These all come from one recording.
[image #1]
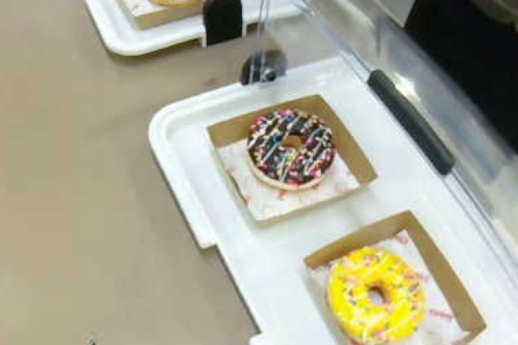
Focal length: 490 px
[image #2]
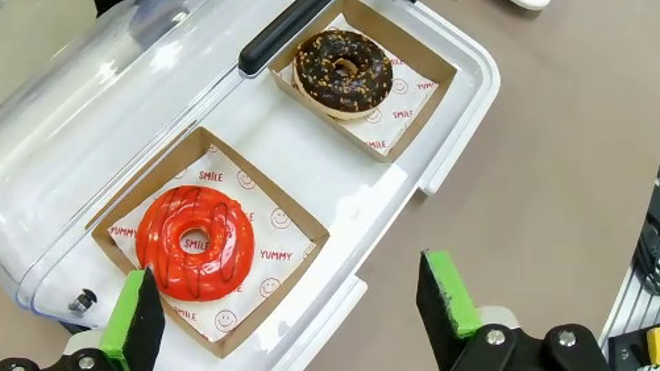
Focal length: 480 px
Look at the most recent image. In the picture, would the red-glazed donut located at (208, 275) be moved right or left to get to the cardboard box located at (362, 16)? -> right
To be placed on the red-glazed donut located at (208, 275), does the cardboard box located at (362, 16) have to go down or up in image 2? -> down
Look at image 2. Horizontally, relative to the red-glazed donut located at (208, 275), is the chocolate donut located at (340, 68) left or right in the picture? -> right
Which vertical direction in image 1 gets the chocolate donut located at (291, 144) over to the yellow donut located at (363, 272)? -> down
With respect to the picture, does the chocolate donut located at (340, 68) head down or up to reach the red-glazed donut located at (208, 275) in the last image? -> down
